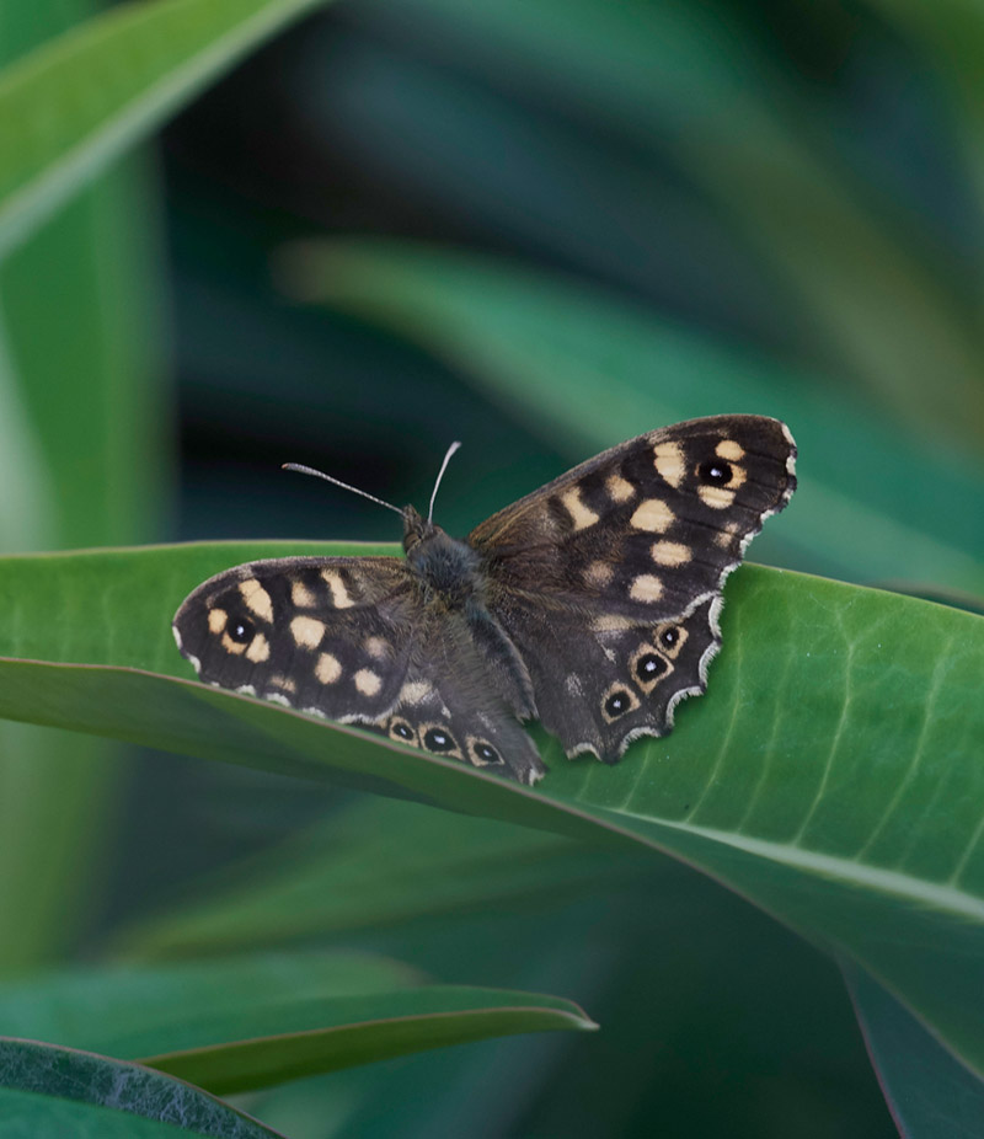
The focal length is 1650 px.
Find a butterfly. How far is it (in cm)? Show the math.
Pixel: (513, 607)
Opposite edges: (208, 680), (789, 498)
Apparent size = √((789 − 208)² + (680 − 498)²) = 609 px
Physical size ≈ 4.3 cm
Distance from the camera = focal length × physical size / apparent size = 1650 × 4.3 / 609 = 11.7 cm
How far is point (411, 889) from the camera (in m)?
0.121
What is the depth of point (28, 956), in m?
0.132
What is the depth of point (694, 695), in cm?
9.9
